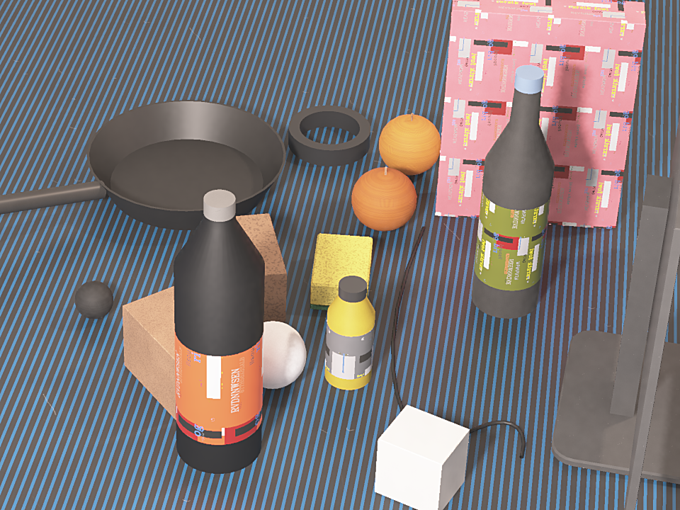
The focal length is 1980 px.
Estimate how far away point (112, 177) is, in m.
2.420
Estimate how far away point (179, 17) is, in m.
2.742
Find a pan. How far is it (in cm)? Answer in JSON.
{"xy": [171, 163], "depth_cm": 244.8}
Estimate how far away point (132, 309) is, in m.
2.089
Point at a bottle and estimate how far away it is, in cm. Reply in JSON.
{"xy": [350, 336], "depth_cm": 208.1}
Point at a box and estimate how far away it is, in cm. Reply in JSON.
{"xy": [421, 460], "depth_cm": 194.2}
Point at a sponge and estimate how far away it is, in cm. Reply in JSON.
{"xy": [337, 265], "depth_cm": 224.1}
